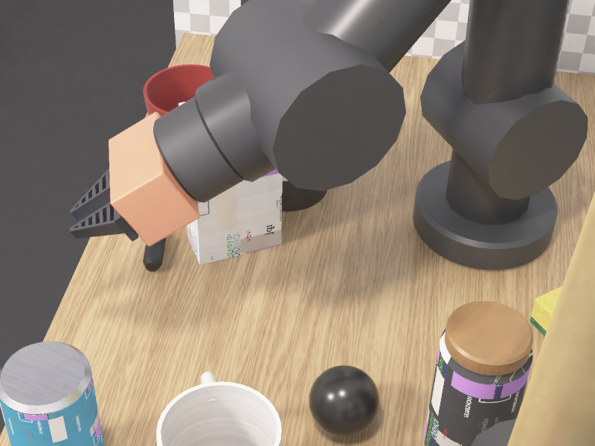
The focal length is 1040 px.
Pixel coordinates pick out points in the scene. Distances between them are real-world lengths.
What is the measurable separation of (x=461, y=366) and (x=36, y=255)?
1627 mm

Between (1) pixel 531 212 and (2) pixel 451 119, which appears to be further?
(1) pixel 531 212

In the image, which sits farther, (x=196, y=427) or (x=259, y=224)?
(x=259, y=224)

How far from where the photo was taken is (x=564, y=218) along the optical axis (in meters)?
1.053

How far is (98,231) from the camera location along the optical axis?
0.782m

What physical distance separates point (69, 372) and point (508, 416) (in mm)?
320

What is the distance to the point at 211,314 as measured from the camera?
0.944 metres

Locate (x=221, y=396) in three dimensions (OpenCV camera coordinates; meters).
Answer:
(-0.056, 0.126, 0.761)

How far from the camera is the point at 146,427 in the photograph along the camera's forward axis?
848 millimetres

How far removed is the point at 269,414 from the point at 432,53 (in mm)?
649

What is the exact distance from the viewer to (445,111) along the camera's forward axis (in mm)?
943

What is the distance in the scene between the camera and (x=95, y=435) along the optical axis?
76.5 centimetres

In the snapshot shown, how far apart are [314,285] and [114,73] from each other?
189.6 centimetres

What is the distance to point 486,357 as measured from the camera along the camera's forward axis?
0.730 m

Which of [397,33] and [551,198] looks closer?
[397,33]

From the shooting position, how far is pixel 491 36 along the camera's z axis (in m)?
0.861

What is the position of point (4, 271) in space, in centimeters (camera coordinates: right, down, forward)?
(-61.3, 10.2, 218.7)
